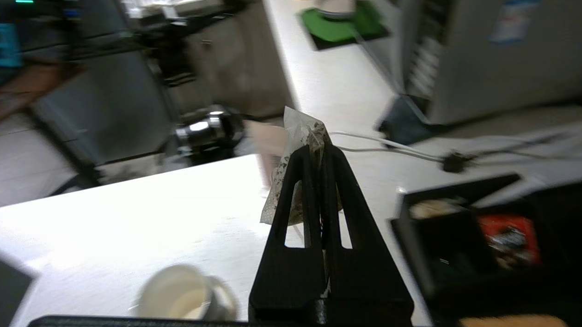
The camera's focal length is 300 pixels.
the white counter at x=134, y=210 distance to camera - 554 millimeters
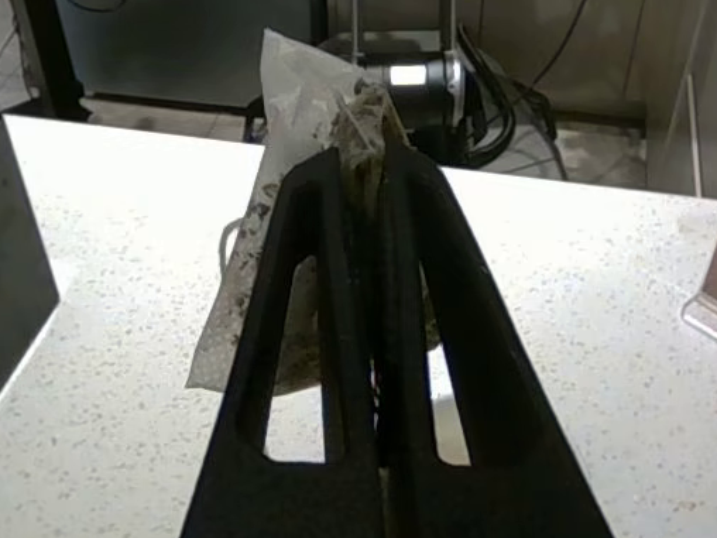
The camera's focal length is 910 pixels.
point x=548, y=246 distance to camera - 612 millimeters
